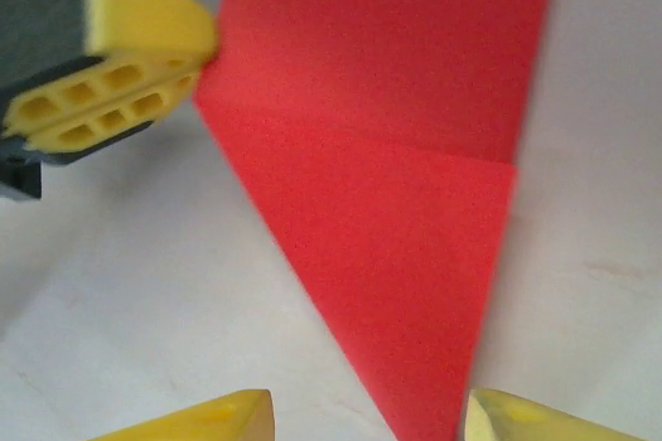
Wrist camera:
### I'm trying to aim at the red paper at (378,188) — tell me the sideways and up/down shift. Tell me briefly.
Adjust 0.3 centimeters to the right and 1.8 centimeters up.

### What depth would a depth sensor at the camera report for the red paper? Tell me briefly.
I'd say 15.2 centimeters.

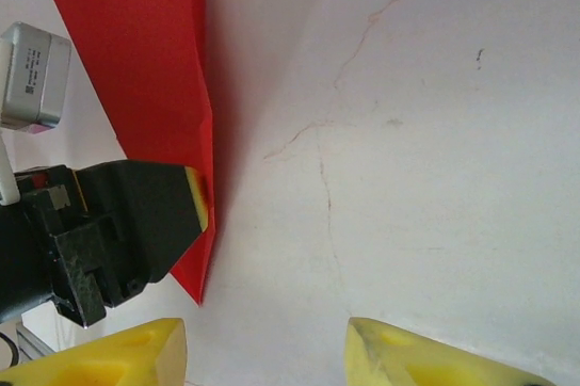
### I'm trying to aim at the red paper at (150,61) — tell me the sideways and up/down shift. Tell me briefly.
Adjust 6.7 centimeters to the left and 2.9 centimeters up.

### What depth would a depth sensor at the camera report for the red paper at (150,61)? Tell me briefly.
I'd say 24.3 centimeters.

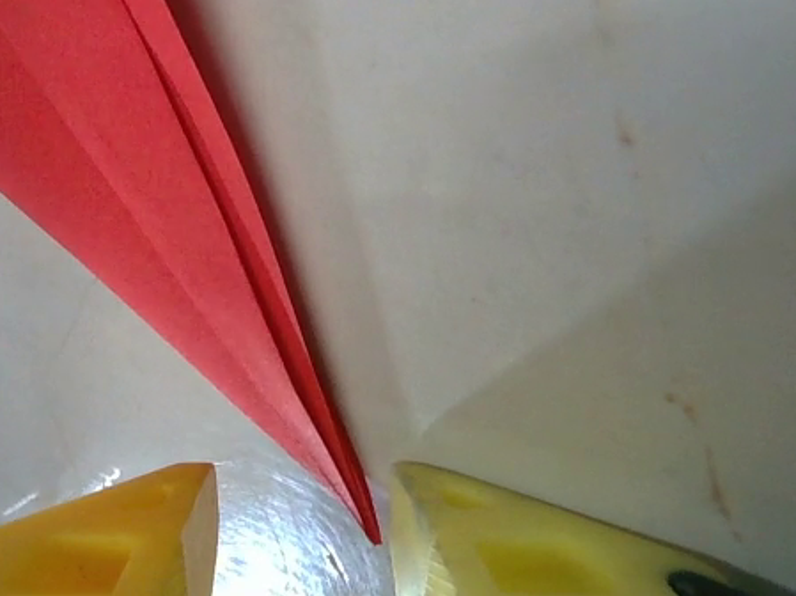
### I'm trying to aim at the plane at (54,89) — tell me the sideways and up/down shift. Tell me briefly.
Adjust 3.9 centimeters to the left and 4.6 centimeters up.

### What depth would a depth sensor at the camera report for the plane at (54,89)? Tell me briefly.
I'd say 10.6 centimeters.

